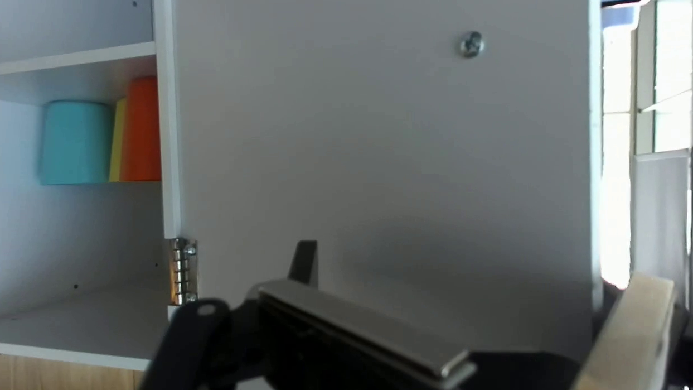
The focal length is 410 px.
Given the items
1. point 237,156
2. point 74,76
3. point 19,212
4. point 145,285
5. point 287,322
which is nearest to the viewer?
point 287,322

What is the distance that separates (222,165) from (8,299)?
12.15 inches

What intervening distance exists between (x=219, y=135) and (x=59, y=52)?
34.2cm

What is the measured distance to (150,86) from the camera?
1.089 ft

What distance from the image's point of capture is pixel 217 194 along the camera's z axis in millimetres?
263

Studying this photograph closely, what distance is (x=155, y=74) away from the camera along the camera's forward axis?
0.32 metres

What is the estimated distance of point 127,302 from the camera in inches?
17.18

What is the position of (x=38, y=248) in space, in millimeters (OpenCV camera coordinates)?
(-318, 55, 427)

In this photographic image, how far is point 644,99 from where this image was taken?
246.9 centimetres

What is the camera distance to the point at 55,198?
445 millimetres

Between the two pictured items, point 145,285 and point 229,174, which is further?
point 145,285

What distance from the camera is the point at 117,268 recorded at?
514 millimetres

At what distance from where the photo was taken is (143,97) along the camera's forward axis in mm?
335

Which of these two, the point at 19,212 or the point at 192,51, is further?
the point at 19,212

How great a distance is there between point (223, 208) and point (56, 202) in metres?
0.30

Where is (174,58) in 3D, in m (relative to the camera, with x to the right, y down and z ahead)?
(-0.116, -0.092, 0.278)

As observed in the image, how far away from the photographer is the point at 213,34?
26.2 centimetres

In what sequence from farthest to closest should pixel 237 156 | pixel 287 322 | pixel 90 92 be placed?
1. pixel 90 92
2. pixel 237 156
3. pixel 287 322

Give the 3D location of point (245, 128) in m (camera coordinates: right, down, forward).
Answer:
(-0.061, -0.040, 0.246)

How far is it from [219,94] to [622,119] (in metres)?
2.80

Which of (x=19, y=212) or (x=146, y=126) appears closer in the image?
(x=146, y=126)

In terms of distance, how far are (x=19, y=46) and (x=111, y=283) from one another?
27.7cm

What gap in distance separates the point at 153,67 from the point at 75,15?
280 millimetres
